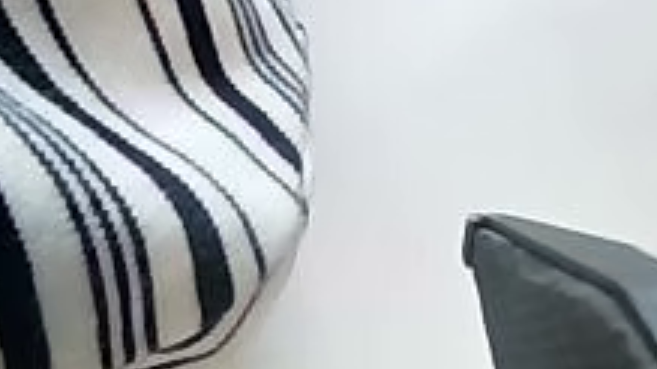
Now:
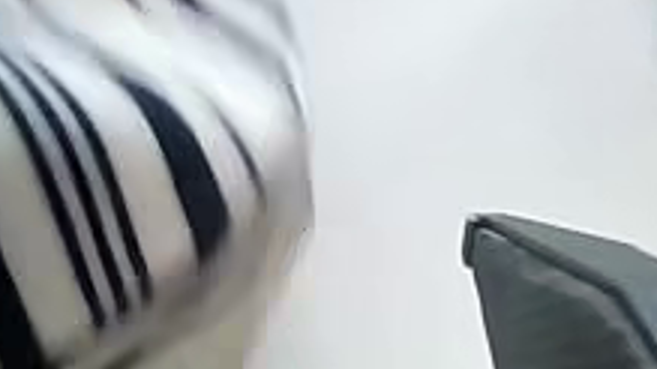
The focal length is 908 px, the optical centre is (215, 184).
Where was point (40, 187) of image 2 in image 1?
moved
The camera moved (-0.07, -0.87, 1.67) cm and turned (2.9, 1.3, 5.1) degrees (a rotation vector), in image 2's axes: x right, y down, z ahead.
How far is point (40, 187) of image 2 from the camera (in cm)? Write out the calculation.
Match in image 1: it moved, so can't triangulate
Depth by eye ≈ 6.9 cm
